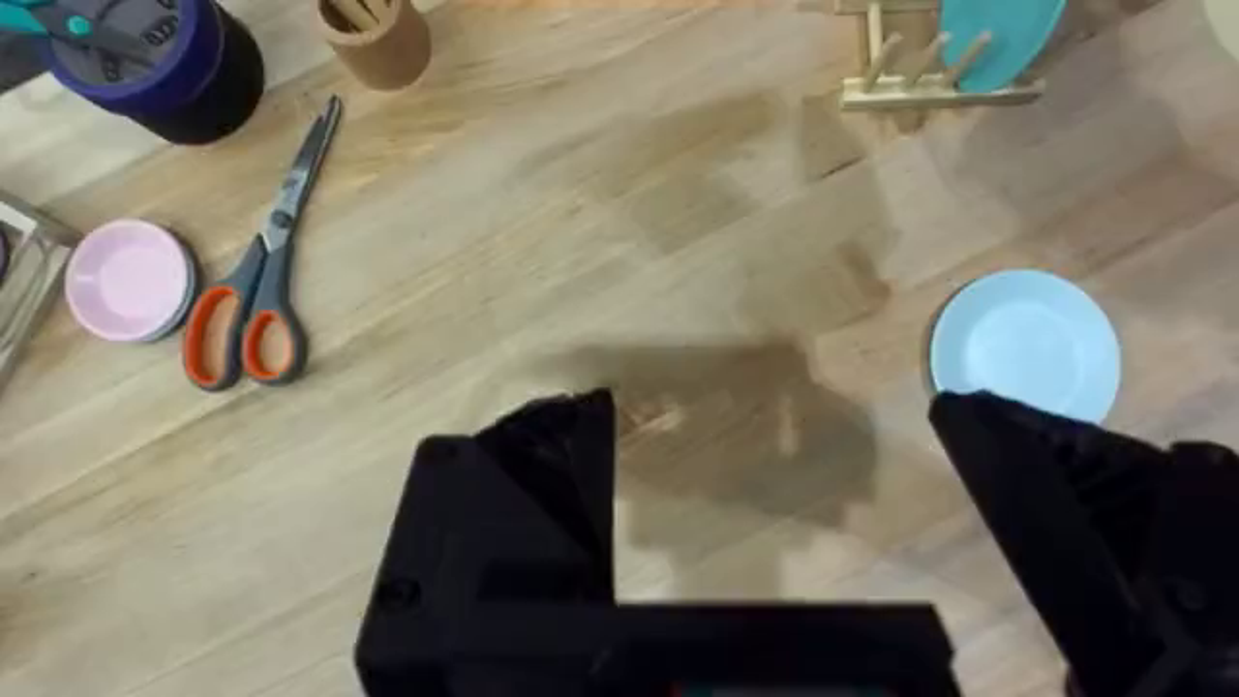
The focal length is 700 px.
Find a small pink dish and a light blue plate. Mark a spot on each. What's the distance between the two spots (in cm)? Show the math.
Small pink dish: pixel (128, 277), depth ≈ 46.4 cm
Light blue plate: pixel (1025, 347), depth ≈ 44.0 cm
Offset across the image ≈ 57.8 cm
Depth offset = 46.4 − 44.0 = 2.4 cm
Distance = √(offset across the image² + depth offset²) = √(57.8² + 2.4²) = 57.8 cm
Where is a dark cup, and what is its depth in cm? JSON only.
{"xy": [167, 57], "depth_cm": 40.9}
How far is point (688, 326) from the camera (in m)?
0.455
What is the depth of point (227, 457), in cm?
45.9
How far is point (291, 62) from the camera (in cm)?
48.5
